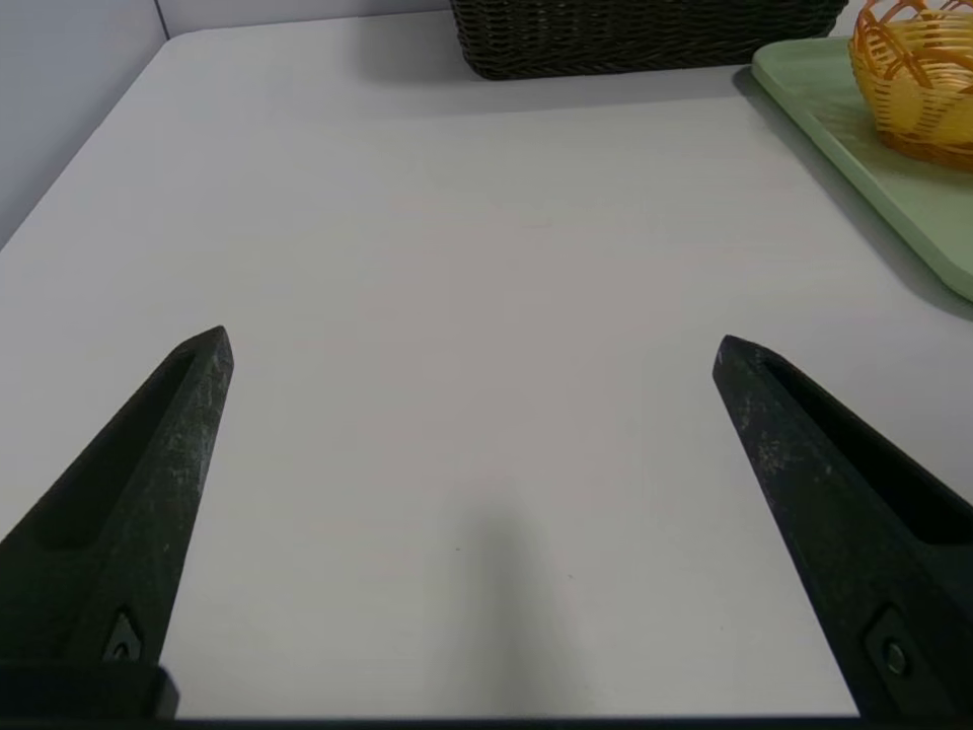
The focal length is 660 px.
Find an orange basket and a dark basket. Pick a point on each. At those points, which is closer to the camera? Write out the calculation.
Orange basket: at (961, 67), depth ≈ 28.8 cm
Dark basket: at (528, 39), depth ≈ 40.7 cm
Depths: 28.8 < 40.7
Closer to the camera: orange basket
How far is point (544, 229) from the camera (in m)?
0.307
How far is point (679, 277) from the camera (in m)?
0.275
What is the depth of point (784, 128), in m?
0.360
